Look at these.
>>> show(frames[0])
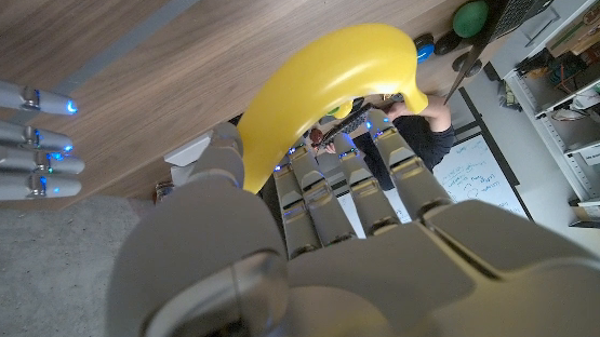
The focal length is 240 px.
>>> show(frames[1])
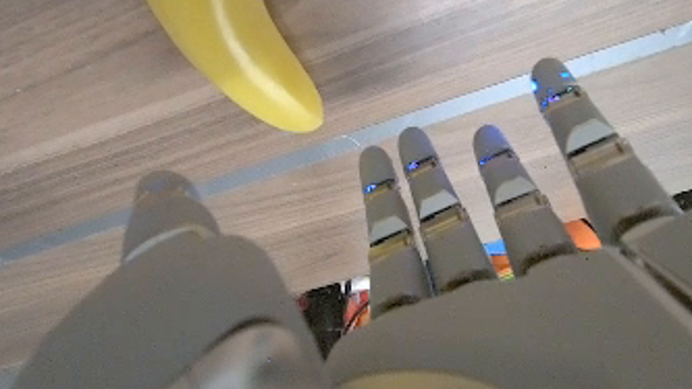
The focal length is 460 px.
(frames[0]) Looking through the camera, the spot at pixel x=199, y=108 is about 19.1 in away.
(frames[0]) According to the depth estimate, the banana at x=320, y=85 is 4.8 in from the camera.
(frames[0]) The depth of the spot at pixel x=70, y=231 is 24.7 in.
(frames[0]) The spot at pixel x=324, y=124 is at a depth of 31.8 in.
